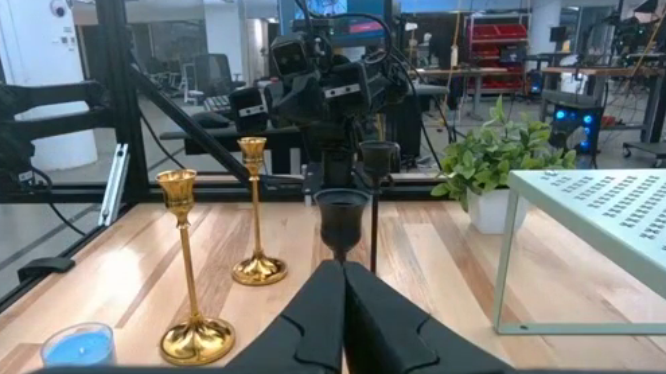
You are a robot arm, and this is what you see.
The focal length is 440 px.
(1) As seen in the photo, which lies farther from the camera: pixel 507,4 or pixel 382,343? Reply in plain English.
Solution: Comparing pixel 507,4 with pixel 382,343, the object at greater depth is pixel 507,4.
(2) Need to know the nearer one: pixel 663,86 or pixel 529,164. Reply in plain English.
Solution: Between pixel 529,164 and pixel 663,86, the nearer to the camera turns out to be pixel 529,164.
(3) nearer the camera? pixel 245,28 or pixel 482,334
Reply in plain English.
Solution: Depth-wise, of pixel 245,28 and pixel 482,334, the nearer is pixel 482,334.
